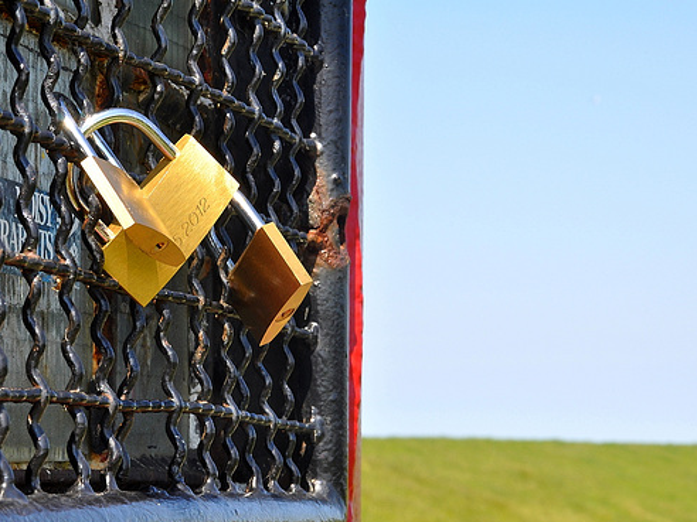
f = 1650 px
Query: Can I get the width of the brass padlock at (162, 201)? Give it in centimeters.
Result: Probably around 4.2 centimeters.
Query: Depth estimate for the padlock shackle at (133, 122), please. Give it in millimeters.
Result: Depth: 449 millimeters.
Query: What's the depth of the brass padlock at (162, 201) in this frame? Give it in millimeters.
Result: It's roughly 439 millimeters from the lens.
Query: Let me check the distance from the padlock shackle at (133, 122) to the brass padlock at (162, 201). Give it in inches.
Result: I'd say 1.0 inches.
